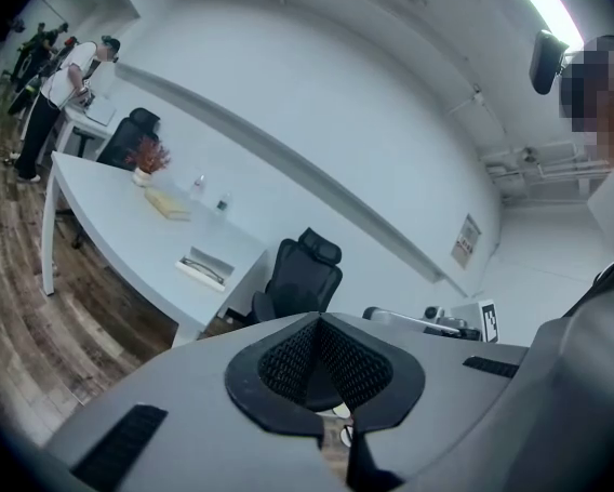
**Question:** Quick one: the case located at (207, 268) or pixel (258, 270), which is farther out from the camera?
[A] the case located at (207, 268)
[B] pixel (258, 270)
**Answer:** B

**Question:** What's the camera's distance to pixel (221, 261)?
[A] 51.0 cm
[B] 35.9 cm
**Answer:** A

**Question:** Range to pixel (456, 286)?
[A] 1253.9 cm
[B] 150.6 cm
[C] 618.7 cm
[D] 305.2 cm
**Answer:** B

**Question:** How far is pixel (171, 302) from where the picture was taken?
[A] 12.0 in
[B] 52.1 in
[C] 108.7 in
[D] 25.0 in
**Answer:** A

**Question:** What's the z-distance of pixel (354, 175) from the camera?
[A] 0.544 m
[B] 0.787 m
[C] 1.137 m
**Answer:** C

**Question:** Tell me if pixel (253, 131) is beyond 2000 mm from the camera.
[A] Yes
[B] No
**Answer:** B

